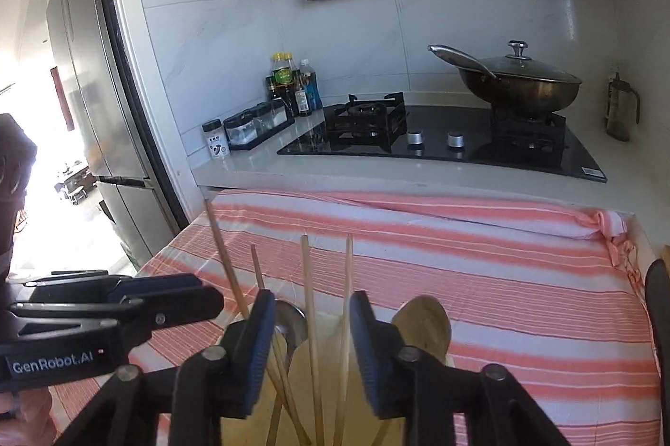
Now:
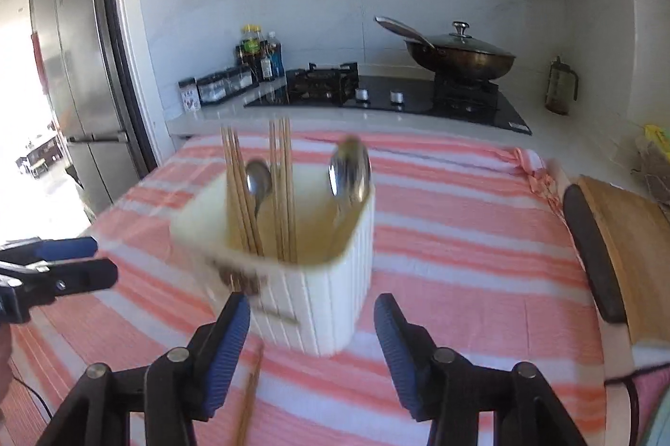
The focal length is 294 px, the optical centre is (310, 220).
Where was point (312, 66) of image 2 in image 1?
[352, 98]
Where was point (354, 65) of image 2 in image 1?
[399, 95]
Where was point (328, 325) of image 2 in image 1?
out of view
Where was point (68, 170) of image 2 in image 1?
[101, 204]
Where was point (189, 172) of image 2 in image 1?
[215, 241]
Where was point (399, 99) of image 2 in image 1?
[458, 144]
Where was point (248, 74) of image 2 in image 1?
[281, 110]
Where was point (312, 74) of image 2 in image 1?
[354, 109]
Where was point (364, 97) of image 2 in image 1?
[417, 141]
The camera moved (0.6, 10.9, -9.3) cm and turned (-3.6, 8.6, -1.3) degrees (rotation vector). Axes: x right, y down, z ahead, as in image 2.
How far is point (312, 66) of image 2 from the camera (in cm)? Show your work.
Match in image 1: (352, 98)
Lens distortion: too large to triangulate
Depth by eye ≈ 92.0 cm
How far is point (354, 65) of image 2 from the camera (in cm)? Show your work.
Match in image 1: (399, 95)
Lens distortion: too large to triangulate
Depth by eye ≈ 87.9 cm
